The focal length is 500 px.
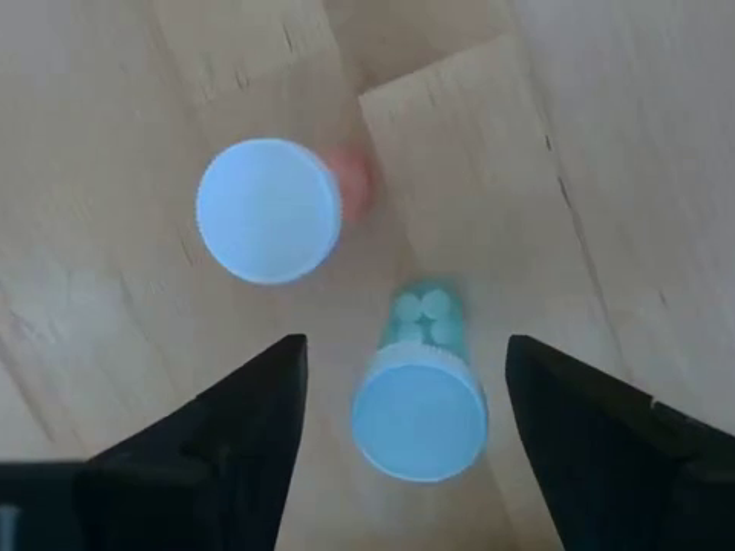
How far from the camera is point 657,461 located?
0.201 ft

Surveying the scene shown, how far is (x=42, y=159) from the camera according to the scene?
0.16 m

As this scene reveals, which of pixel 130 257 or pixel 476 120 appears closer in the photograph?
pixel 476 120

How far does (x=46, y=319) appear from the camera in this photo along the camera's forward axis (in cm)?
17.3

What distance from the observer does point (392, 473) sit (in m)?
0.09

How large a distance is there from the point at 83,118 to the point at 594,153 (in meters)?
0.15

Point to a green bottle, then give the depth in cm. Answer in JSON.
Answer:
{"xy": [420, 401], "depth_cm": 9.1}

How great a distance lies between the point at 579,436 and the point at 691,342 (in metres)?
0.09

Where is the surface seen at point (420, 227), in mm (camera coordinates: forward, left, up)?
(145, -15, 14)

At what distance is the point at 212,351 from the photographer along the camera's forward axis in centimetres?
16.6

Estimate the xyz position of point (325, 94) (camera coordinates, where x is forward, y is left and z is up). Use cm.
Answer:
(14.1, 1.2, 5.1)

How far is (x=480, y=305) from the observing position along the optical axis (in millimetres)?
148

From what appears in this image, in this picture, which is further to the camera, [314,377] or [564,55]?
[314,377]

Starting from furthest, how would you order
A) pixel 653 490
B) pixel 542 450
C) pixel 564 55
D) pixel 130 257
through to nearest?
pixel 130 257 > pixel 564 55 > pixel 542 450 > pixel 653 490

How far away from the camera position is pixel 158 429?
2.53 inches

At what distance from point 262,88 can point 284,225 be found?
0.07 meters

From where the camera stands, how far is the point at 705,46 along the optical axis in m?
0.12

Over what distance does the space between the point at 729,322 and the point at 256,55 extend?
0.15 metres

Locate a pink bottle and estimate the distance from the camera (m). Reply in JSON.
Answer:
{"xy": [271, 207], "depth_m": 0.087}
